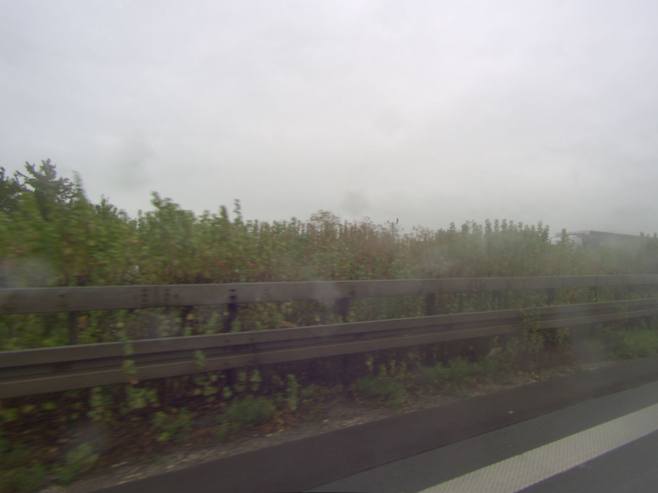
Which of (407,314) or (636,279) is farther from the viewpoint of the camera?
(636,279)

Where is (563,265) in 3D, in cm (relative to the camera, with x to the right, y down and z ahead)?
(402, 31, 699)

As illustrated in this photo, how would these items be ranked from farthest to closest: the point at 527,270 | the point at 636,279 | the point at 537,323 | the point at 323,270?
the point at 636,279 > the point at 527,270 > the point at 537,323 > the point at 323,270

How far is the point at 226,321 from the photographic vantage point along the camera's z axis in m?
3.66

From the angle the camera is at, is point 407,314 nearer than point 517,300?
Yes

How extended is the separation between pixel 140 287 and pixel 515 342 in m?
4.62

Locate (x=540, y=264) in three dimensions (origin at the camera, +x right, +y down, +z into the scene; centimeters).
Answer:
(342, 29, 659)

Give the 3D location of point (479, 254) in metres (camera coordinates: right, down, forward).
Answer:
(2.10, 0.12, 5.71)

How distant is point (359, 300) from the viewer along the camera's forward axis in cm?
475

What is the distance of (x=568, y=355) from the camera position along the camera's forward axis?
603 centimetres

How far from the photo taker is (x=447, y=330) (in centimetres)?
496

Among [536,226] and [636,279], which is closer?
[536,226]

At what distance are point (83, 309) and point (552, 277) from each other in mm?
6402

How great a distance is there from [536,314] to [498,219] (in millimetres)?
1506

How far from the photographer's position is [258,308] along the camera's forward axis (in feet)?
12.9

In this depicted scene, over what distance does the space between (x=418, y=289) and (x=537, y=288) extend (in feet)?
8.98

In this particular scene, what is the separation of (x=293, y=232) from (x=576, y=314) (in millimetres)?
4887

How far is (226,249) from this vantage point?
3.81m

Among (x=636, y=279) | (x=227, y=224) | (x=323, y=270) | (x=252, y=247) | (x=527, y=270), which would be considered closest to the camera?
(x=227, y=224)

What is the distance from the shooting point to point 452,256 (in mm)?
5578

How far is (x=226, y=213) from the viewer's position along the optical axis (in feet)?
12.7

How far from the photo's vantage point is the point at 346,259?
491 centimetres

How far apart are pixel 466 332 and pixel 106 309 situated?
13.0ft
